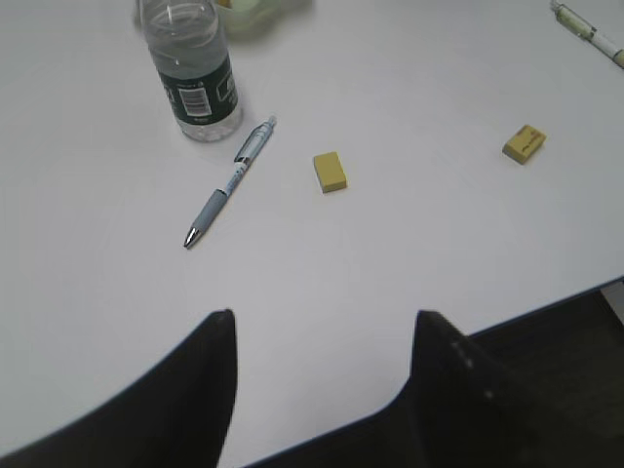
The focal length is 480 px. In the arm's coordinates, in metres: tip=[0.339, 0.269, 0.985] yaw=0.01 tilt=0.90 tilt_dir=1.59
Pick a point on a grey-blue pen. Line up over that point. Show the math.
Grey-blue pen: pixel (232, 183)
Going straight down, the gripper lands at: (319, 441)
Offset right in the picture ≈ -0.074 m
Offset up in the picture ≈ 0.198 m
Picture right, in the arm's axes = (cos(yaw), sin(yaw)) = (cos(0.01), sin(0.01)) = (1.000, 0.010)
Picture up, in the arm's axes = (-sin(yaw), cos(yaw)) = (-0.010, 1.000)
Move = offset right × picture right + offset up × picture up = -0.074 × (1.000, 0.010) + 0.198 × (-0.010, 1.000) = (-0.076, 0.197) m
Goal = tip + move = (0.339, 0.269) + (-0.076, 0.197) = (0.263, 0.466) m
Length of the move = √((-0.076)² + 0.197²) = 0.211 m
Lined up already (within 0.02 m)? 0.211 ≥ 0.02, so no
